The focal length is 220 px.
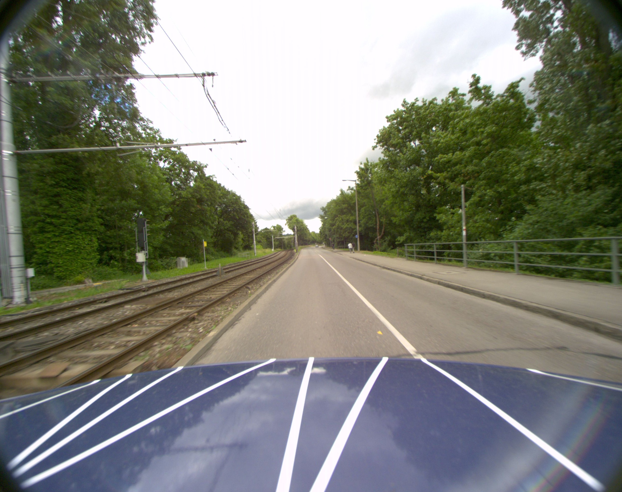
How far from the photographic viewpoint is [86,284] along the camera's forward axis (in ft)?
38.0

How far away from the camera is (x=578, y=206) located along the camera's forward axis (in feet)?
24.3

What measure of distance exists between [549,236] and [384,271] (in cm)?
762

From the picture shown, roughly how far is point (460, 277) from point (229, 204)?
31690mm

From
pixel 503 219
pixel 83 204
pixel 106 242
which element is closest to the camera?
pixel 83 204

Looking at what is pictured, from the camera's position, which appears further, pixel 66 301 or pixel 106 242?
pixel 106 242

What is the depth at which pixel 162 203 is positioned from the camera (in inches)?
678

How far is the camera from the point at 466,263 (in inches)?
411

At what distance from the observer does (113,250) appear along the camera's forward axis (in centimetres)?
1536

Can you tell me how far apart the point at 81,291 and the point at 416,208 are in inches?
991

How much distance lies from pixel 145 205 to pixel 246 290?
1263 cm

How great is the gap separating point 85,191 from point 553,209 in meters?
21.2

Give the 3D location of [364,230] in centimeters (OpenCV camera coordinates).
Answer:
(894, -296, 3719)

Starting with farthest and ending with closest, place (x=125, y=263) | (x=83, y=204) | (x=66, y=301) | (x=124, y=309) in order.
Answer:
(x=125, y=263), (x=83, y=204), (x=66, y=301), (x=124, y=309)

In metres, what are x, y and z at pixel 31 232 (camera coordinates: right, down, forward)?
(-13.53, -0.77, 10.54)

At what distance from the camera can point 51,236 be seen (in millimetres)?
10591

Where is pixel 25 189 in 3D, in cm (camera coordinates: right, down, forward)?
(-1344, -278, 1024)

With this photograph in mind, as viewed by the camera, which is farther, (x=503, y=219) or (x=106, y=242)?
(x=106, y=242)

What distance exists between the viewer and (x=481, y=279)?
24.6ft

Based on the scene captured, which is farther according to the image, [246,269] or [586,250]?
[246,269]

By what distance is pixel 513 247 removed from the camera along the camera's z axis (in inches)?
376

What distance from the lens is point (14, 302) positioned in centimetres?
770

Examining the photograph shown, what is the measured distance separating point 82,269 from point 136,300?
20.2 ft
